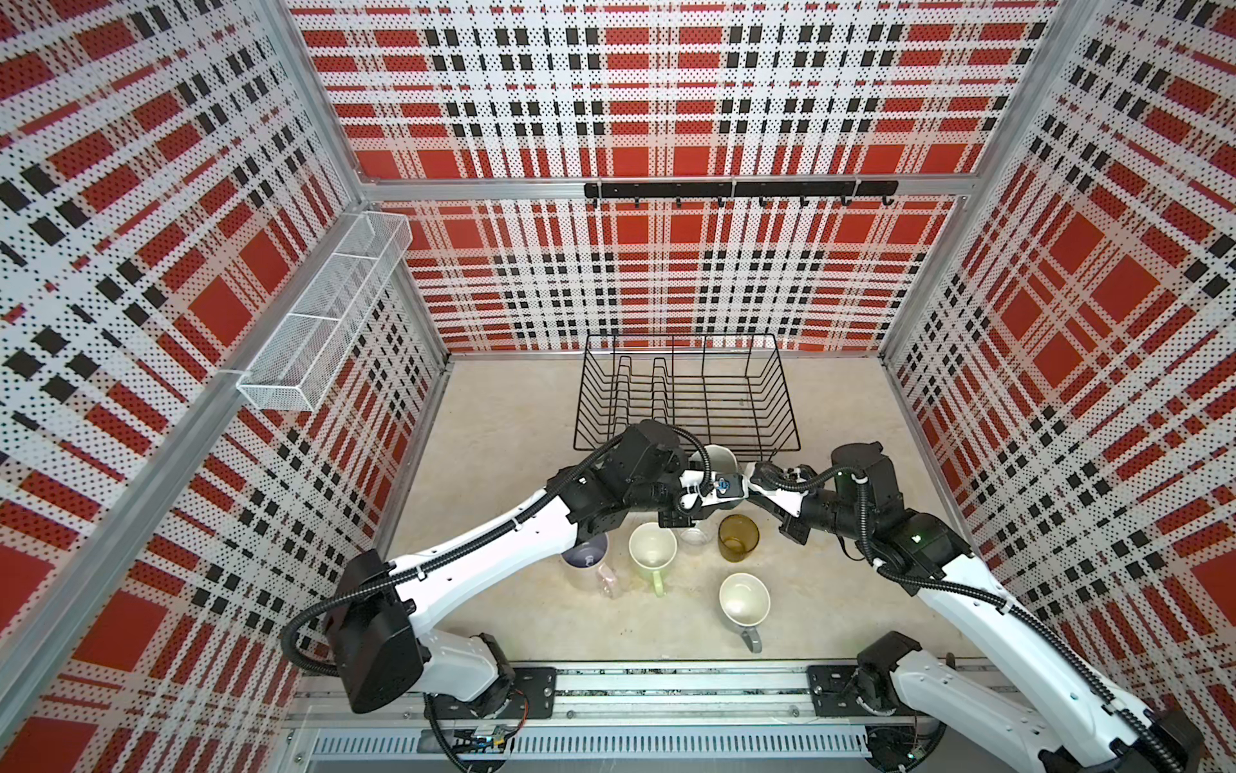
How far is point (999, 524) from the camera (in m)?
0.890
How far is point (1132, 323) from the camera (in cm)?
64.8
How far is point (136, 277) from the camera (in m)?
0.532
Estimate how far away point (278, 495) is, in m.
0.729
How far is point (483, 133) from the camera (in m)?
0.848
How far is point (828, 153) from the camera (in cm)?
88.4
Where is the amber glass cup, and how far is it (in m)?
(738, 536), 0.901 m
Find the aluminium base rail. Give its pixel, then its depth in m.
(608, 714), 0.746 m
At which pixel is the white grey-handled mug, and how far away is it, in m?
(745, 600), 0.851 m
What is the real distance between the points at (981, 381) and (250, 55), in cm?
135.2
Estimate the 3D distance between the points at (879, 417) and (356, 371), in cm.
113.4
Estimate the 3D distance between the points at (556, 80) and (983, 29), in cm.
68.3
